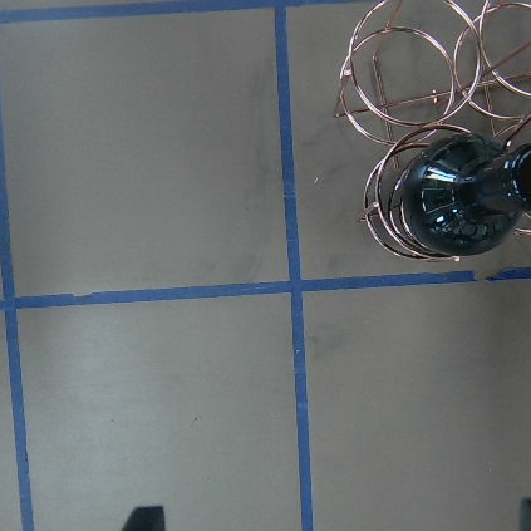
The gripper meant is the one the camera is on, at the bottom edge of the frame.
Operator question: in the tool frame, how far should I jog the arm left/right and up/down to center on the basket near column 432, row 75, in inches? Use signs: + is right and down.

[4.0, -8.5]

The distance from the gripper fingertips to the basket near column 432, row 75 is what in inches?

16.6

